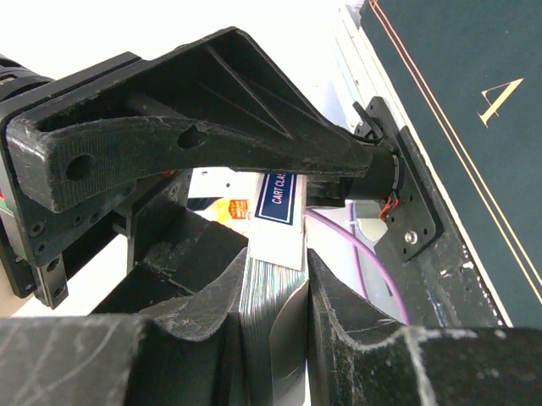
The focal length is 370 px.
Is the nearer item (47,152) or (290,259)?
(47,152)

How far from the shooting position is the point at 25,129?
8.3 centimetres

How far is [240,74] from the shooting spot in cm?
15.5

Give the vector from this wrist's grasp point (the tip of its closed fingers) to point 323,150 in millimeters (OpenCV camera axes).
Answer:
(17, -48, -6)

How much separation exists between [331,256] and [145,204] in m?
0.442

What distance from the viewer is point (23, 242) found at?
112 mm

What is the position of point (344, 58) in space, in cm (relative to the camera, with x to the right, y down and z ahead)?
(11.0, -21.7, 55.0)

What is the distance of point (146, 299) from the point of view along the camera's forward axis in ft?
0.590

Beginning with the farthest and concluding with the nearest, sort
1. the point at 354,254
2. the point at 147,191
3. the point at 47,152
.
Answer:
the point at 354,254 → the point at 147,191 → the point at 47,152

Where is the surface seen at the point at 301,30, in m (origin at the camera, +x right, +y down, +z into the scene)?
(0.050, -0.275, 0.586)

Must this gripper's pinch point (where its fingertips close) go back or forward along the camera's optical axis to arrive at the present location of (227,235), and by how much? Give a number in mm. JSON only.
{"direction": "forward", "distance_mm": 70}

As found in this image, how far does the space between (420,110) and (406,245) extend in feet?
0.472

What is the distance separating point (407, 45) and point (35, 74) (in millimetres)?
369

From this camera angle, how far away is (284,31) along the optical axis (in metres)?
0.581

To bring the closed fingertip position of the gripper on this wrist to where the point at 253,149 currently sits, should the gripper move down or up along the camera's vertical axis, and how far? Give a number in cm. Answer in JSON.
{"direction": "up", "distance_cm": 4.6}

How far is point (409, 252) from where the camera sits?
1.253 feet

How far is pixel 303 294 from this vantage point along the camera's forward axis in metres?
0.103

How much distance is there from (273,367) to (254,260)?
0.030 m

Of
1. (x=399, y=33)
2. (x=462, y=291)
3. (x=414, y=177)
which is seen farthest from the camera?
(x=399, y=33)

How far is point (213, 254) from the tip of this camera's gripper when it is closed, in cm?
6.8

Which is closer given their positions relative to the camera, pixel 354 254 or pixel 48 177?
pixel 48 177

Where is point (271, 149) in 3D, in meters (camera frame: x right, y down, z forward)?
(0.000, -0.019, 0.128)

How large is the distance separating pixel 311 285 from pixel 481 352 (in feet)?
0.249

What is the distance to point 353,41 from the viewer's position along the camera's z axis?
52.4 centimetres

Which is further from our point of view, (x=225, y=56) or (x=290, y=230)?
(x=225, y=56)

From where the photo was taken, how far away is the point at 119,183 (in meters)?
0.103

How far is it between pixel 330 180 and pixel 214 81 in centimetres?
22.5
